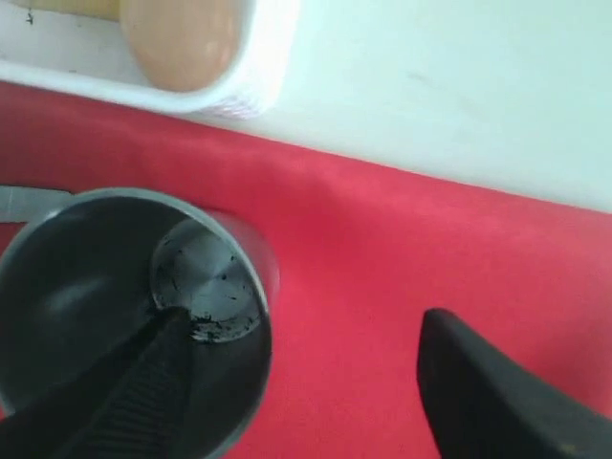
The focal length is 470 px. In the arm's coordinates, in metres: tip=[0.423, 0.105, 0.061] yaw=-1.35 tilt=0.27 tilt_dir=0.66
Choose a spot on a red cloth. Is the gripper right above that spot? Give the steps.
Red cloth: pixel (379, 244)
Spot straight below the gripper: (319, 271)
Gap right in the picture ~ 0.022 m
Gap up in the picture ~ 0.012 m
Picture right, in the arm's axes = (cos(yaw), sin(yaw)) = (cos(-1.35), sin(-1.35)) = (0.219, -0.976)
Picture up, in the arm's axes = (-sin(yaw), cos(yaw)) = (0.976, 0.219)
Move = gap right * picture right + gap up * picture up = 0.022 * (0.219, -0.976) + 0.012 * (0.976, 0.219) = (0.017, -0.019) m
New position = tip + move = (0.423, 0.105) + (0.017, -0.019) = (0.440, 0.086) m
Length of the move = sqrt(0.017**2 + (-0.019)**2) = 0.025 m
Lined up (within 0.02 m)? 0.025 >= 0.02, so no
